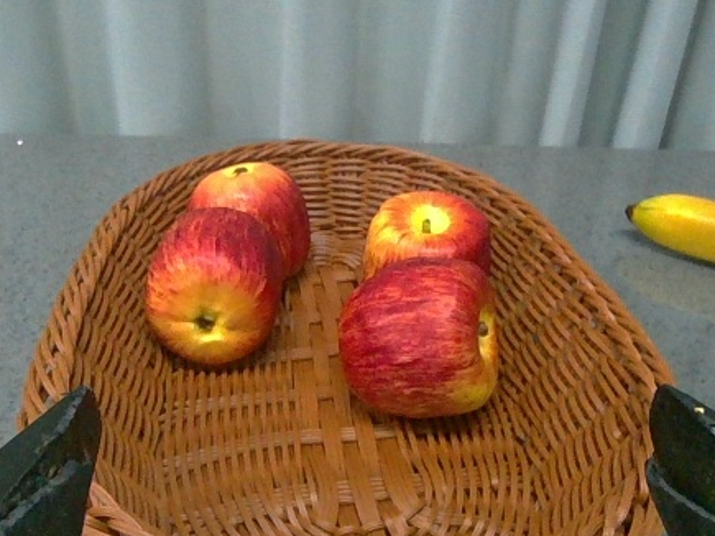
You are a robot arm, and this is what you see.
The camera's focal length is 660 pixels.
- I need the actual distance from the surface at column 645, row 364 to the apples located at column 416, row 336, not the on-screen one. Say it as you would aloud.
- Eight centimetres.
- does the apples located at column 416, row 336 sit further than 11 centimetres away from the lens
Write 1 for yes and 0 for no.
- 1
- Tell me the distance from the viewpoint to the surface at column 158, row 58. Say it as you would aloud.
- Sixty-one centimetres.
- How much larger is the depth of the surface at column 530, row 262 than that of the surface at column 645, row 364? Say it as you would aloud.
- Nine centimetres.
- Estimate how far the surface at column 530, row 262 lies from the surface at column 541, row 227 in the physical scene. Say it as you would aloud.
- Two centimetres.
